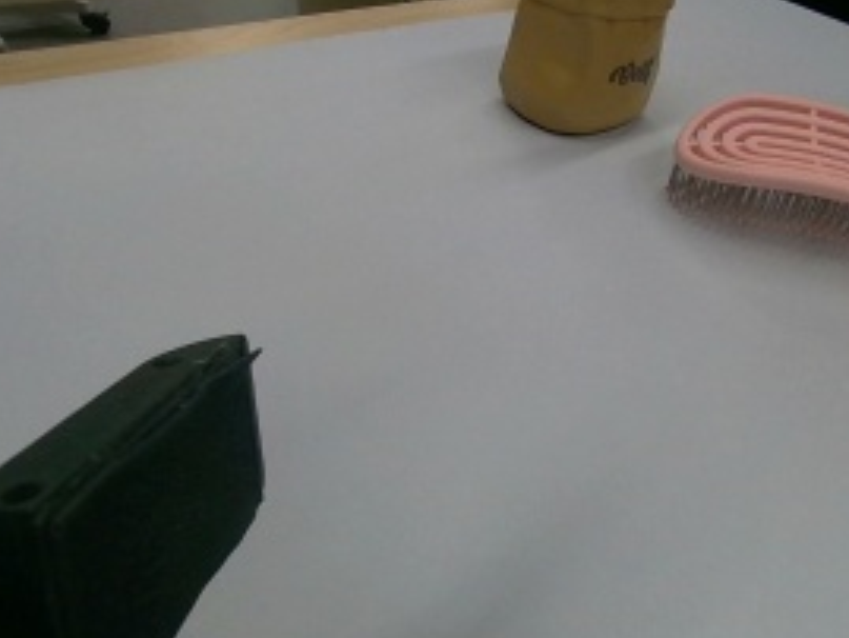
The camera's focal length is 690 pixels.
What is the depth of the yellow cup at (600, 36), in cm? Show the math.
Actual size ≈ 7.5 cm
Opposite edges: (514, 15), (658, 51)
Apparent size = sqrt((658 - 514)^2 + (51 - 15)^2) = 148 px
Distance from the camera = focal length * actual size / apparent size = 690 * 7.5 / 148 = 35.0 cm
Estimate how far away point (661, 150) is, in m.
0.358
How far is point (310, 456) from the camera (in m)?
0.184
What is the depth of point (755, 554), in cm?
17.9
